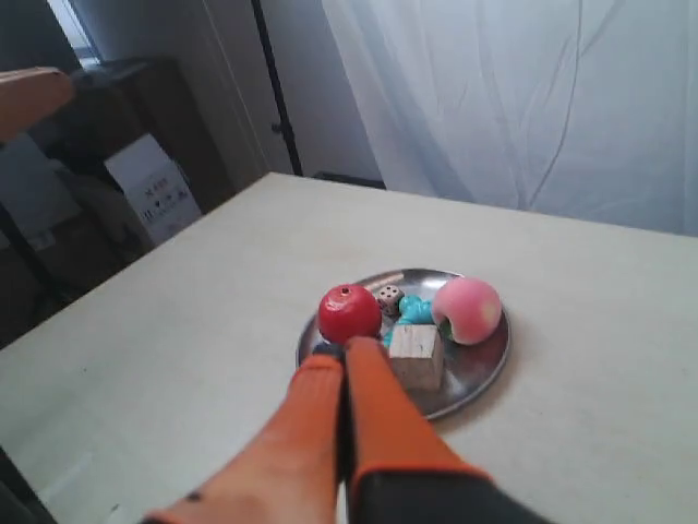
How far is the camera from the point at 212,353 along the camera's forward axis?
0.756 metres

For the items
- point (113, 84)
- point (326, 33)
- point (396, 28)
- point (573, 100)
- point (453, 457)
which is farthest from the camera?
point (113, 84)

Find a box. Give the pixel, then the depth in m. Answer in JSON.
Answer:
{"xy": [154, 191], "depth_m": 1.823}

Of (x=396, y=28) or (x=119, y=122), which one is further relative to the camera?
(x=119, y=122)

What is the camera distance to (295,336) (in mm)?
739

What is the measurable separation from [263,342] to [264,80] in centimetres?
110.4

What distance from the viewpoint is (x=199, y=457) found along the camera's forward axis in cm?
60.6

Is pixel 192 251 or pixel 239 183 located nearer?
pixel 192 251

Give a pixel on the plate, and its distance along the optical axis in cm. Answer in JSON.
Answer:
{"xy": [480, 372], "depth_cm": 59.2}

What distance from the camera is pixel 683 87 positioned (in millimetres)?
728

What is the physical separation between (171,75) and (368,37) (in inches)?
43.81

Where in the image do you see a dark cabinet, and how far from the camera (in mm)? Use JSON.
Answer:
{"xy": [165, 121], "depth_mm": 1927}

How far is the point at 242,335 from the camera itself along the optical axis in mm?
772

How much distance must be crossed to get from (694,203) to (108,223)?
179.8 cm

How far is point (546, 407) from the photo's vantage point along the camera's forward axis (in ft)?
1.786

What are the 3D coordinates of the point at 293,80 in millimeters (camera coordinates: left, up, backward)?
(146, 436, -1476)

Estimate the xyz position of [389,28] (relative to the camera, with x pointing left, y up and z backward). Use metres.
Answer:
(-0.079, 0.393, -1.008)

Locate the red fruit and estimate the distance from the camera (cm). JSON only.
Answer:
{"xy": [349, 312], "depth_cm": 65.1}

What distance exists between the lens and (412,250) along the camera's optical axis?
0.839 m

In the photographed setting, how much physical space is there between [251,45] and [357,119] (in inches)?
18.03

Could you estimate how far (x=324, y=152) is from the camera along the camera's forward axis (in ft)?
5.107
